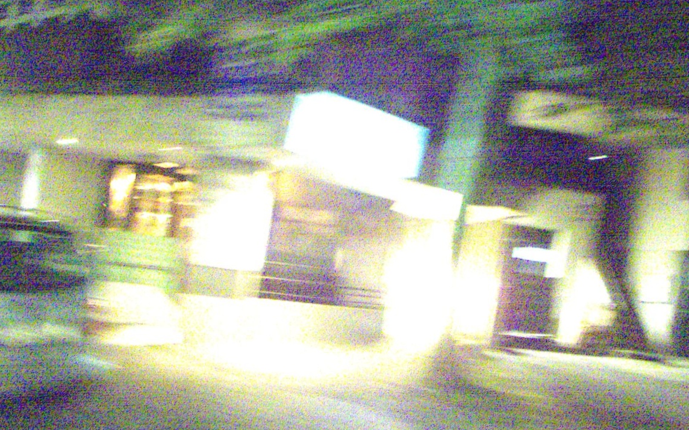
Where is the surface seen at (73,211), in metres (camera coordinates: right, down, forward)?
(-5.44, -0.05, 12.09)

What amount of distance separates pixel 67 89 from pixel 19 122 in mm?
1064

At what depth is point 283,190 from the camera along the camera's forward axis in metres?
15.0

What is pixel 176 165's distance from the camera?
10.9 meters

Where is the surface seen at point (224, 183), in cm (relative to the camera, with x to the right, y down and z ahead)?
(-167, -41, 843)

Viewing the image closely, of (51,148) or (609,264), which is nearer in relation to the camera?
(51,148)

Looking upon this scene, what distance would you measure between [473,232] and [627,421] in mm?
3075

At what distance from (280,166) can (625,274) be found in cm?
1217

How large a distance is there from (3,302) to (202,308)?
442 centimetres

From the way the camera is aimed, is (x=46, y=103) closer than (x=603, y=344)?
Yes

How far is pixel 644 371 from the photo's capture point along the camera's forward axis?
12035 mm

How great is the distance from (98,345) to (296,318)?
4864mm

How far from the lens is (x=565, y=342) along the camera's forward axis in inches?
624

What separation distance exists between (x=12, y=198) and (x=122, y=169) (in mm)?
3948

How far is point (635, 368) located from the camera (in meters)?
12.3

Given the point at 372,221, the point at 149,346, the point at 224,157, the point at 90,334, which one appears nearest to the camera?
the point at 90,334

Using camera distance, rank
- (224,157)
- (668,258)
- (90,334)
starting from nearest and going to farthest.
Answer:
1. (90,334)
2. (224,157)
3. (668,258)

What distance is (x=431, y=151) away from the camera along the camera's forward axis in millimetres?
8585

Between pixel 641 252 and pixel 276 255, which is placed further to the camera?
pixel 641 252

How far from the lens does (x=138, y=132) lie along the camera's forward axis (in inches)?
341

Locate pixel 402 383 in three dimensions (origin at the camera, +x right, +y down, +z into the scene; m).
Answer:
(0.71, 2.01, 7.16)

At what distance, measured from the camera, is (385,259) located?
12898mm

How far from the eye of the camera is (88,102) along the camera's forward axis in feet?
30.4
